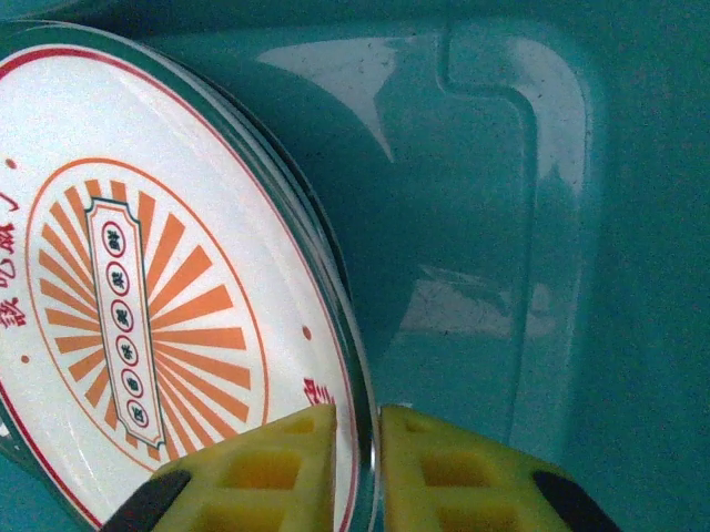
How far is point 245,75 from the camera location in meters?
0.136

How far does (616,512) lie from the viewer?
159mm

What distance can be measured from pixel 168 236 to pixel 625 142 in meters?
0.126

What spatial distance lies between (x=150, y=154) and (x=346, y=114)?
0.192ft

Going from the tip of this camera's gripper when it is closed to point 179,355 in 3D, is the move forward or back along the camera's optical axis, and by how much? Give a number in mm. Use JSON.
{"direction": "forward", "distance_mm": 37}

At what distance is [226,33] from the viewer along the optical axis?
12.9 centimetres

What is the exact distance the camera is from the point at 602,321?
0.136 m

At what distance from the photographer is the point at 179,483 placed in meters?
0.060

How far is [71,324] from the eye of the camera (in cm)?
15.2

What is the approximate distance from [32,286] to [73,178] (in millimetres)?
54

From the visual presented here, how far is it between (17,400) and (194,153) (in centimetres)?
14.2

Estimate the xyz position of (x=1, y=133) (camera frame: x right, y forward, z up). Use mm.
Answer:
(-105, 126, 38)

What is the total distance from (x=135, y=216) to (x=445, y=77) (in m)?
0.097

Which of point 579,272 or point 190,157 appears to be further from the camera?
point 579,272

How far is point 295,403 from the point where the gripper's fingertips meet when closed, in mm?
22

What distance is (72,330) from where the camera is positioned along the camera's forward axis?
0.503 feet

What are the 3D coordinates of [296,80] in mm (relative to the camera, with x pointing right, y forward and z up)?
(-19, 133, 56)

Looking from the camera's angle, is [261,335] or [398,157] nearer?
[261,335]

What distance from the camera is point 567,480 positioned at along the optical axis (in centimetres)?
6.2

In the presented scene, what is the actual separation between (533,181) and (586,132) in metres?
0.019

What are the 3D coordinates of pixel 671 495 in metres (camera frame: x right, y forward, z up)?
(0.110, 0.151, -0.082)

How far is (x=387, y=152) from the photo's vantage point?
0.448ft

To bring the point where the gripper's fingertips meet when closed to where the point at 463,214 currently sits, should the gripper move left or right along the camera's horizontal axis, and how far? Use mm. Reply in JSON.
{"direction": "right", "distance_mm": 33}

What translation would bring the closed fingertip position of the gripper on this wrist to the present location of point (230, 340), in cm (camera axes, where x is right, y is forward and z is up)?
(-3.5, 2.4, 1.4)
